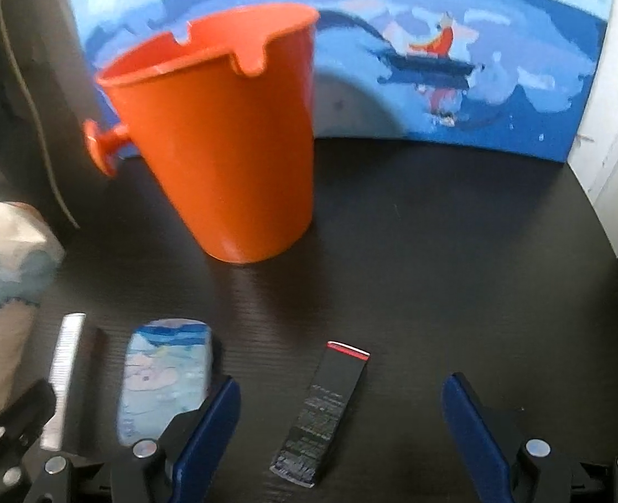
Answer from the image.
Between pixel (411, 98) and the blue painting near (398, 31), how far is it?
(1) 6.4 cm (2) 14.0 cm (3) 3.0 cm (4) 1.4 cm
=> (1) 6.4 cm
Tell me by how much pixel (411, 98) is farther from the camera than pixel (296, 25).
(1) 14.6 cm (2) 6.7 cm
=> (1) 14.6 cm
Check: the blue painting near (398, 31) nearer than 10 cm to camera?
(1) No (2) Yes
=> (1) No
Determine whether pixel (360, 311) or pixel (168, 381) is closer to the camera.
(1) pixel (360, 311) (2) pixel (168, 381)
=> (2) pixel (168, 381)
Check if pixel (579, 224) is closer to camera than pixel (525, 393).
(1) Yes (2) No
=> (2) No
